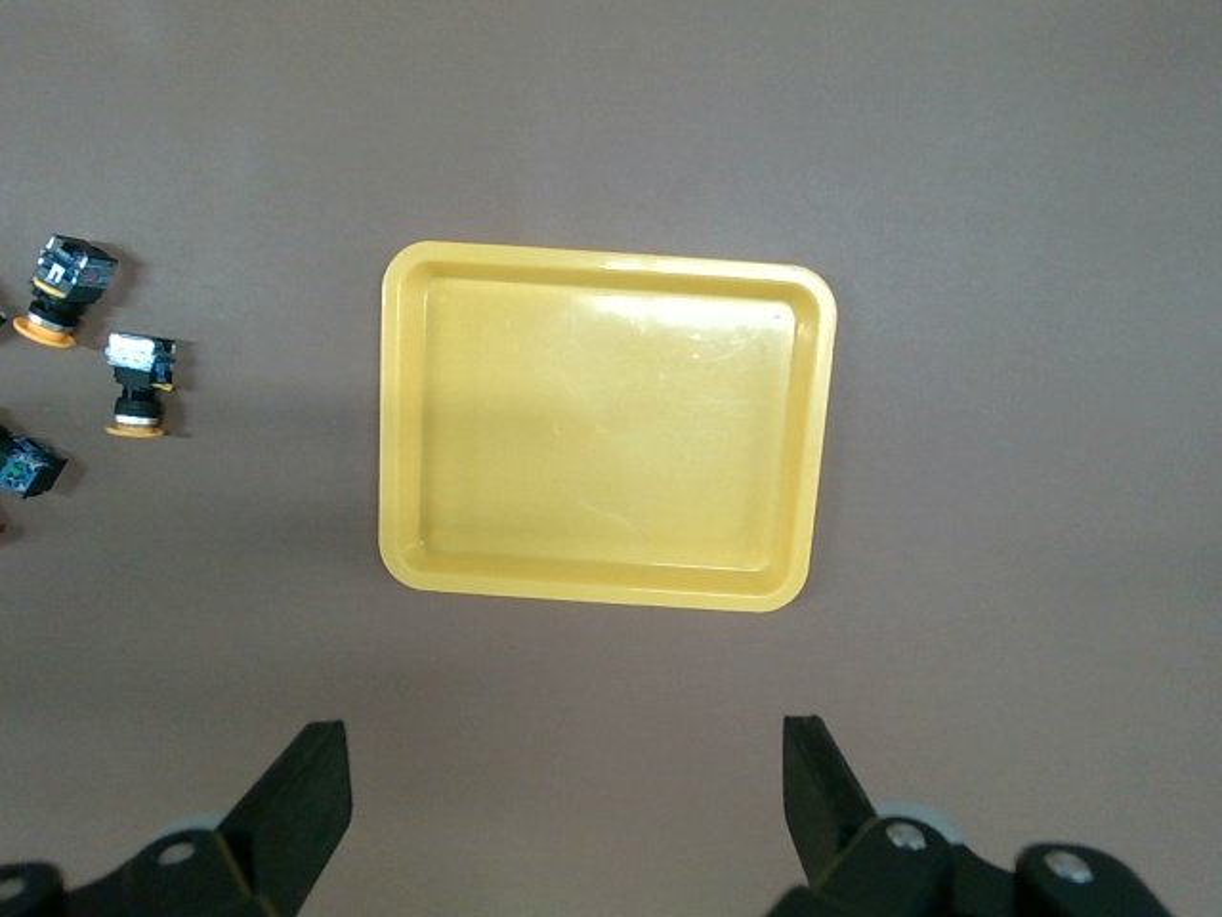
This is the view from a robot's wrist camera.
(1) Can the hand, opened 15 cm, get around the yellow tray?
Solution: no
